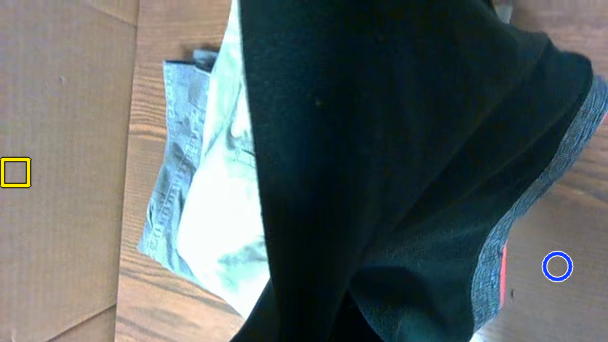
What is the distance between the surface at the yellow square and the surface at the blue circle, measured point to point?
Estimated: 51.1 cm.
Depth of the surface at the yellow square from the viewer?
I'd say 30.0 cm.
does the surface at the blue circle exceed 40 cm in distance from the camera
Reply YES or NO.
NO
